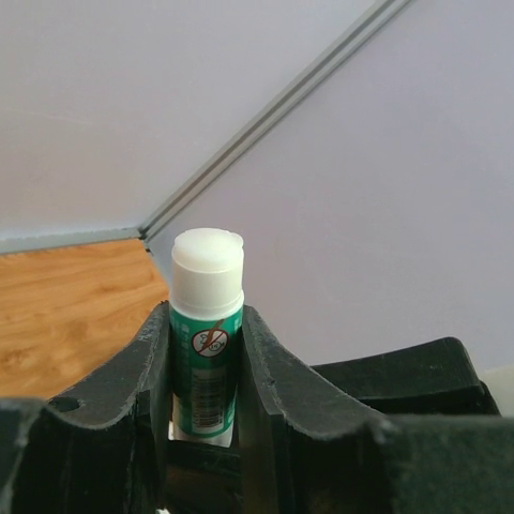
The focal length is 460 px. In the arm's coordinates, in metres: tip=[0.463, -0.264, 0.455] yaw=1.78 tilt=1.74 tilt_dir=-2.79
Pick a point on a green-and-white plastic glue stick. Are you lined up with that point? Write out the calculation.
Green-and-white plastic glue stick: pixel (208, 344)
Going straight down, the gripper lands: left of the picture
Gap right in the picture ~ -0.011 m (as if seen from straight overhead; perspective puts the point's pixel right of the landing spot)
Gap up in the picture ~ -0.027 m
Picture right, in the arm's axes = (cos(yaw), sin(yaw)) = (cos(1.78), sin(1.78)) = (-0.208, 0.978)
Picture up, in the arm's axes = (-sin(yaw), cos(yaw)) = (-0.978, -0.208)
Move = gap right * picture right + gap up * picture up = -0.011 * (-0.208, 0.978) + (-0.027) * (-0.978, -0.208) = (0.029, -0.005) m
Target = tip + move = (0.463, -0.264) + (0.029, -0.005) = (0.492, -0.269) m
Length of the move = sqrt(0.029**2 + (-0.005)**2) = 0.029 m
Lined up (within 0.02 m)? 0.029 >= 0.02, so no
